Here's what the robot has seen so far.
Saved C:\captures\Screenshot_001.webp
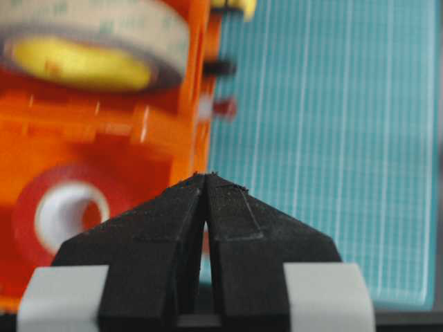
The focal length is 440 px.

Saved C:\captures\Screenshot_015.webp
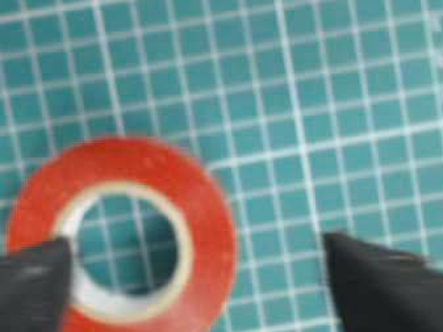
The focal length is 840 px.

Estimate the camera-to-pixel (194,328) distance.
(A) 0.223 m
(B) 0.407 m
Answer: A
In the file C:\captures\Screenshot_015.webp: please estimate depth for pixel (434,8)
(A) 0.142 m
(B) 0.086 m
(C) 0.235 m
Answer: C
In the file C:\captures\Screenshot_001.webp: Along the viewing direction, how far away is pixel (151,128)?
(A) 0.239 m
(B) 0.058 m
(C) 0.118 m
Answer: A
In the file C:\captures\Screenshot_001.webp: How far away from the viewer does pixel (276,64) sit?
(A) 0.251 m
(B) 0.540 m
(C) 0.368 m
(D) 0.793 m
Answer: B
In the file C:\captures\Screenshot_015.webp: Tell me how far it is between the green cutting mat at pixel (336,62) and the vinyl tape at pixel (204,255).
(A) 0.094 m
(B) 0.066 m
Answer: B
